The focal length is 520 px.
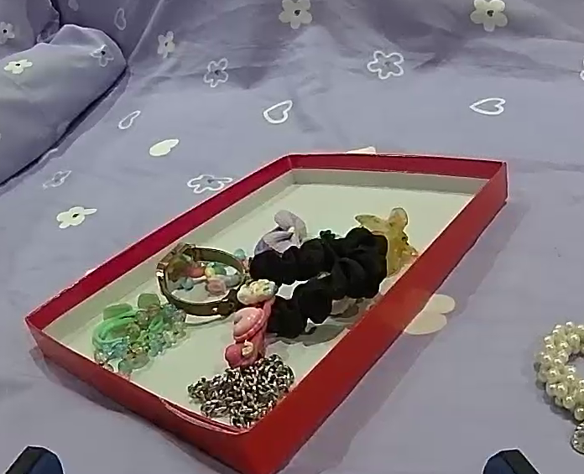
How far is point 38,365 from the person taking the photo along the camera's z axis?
11.49 inches

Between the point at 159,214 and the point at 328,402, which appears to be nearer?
the point at 328,402

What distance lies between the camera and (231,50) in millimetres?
674

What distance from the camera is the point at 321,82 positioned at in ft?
1.941

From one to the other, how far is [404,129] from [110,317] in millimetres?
336

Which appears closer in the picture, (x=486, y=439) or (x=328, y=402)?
(x=486, y=439)

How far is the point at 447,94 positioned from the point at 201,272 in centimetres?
33.4

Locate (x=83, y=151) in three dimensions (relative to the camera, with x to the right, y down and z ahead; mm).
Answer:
(-289, -126, 679)

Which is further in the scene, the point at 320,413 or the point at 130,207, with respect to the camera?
the point at 130,207

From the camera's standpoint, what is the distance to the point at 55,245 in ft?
1.484

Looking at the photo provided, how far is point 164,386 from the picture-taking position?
0.255 meters

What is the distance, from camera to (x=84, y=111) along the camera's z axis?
2.606ft

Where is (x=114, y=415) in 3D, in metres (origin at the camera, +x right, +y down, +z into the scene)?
(-0.084, 0.083, 0.225)

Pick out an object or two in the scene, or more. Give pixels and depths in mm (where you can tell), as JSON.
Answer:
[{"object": "black scrunchie", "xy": [323, 263], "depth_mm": 290}, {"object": "gold bangle", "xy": [194, 299]}, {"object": "shallow red tray", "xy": [278, 439], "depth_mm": 184}, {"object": "silver chain", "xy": [246, 388]}, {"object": "pink charm", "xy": [246, 335], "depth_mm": 250}]

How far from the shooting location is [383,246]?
274mm

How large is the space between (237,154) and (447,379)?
385mm

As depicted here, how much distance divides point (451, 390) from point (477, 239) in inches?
5.50

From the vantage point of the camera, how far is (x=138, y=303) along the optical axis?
0.315m
